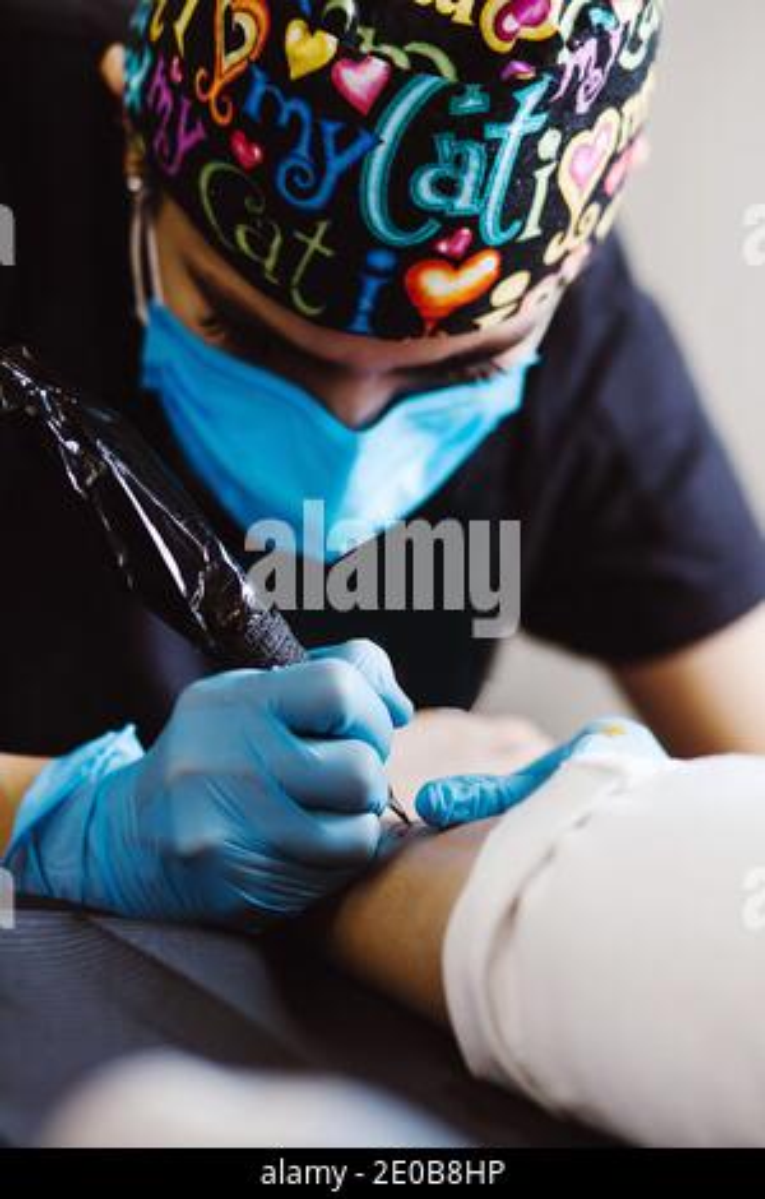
> Estimate the camera's range to the blue latex glove @ x=531, y=776. Answer in centimeters. Digits only.
85.7
> depth of the blue surgical face mask
Answer in centimeters. Digits only.
91.9
